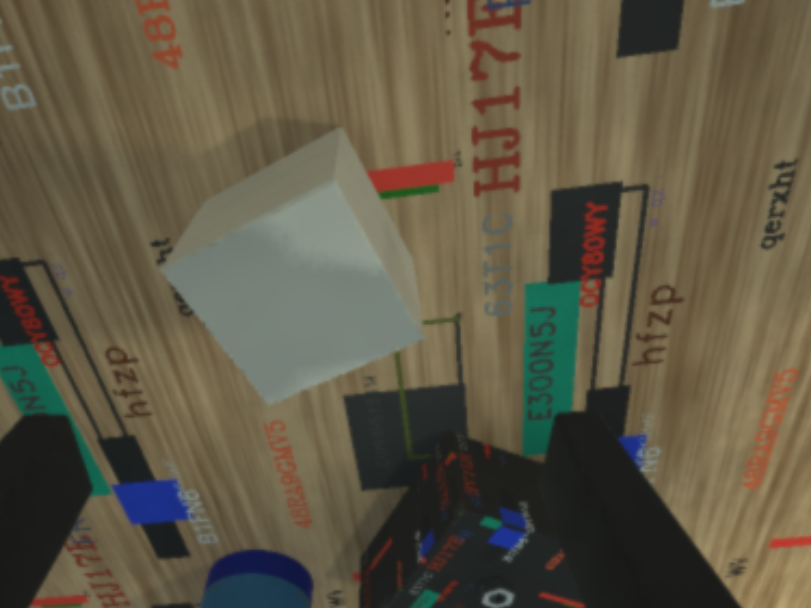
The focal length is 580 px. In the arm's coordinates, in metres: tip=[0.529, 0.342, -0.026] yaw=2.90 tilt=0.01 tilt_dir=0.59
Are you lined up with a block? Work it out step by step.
Block: at (299, 271)
Going straight down, the gripper lands at: (329, 309)
Error right in the image ≈ -0.008 m
Error up in the image ≈ 0.013 m
Image right, in the arm's axes = (cos(yaw), sin(yaw)) = (cos(2.90), sin(2.90)) = (-0.971, 0.239)
Image up, in the arm's axes = (-sin(yaw), cos(yaw)) = (-0.239, -0.971)
Move = error right · image right + error up · image up = -0.008 · (-0.971, 0.239) + 0.013 · (-0.239, -0.971) = (0.005, -0.015) m
Target = tip + move = (0.529, 0.342) + (0.005, -0.015) = (0.534, 0.327) m
Length of the move = √(0.005² + (-0.015)²) = 0.016 m
Lined up (within 0.02 m)? 0.016 < 0.02, so yes
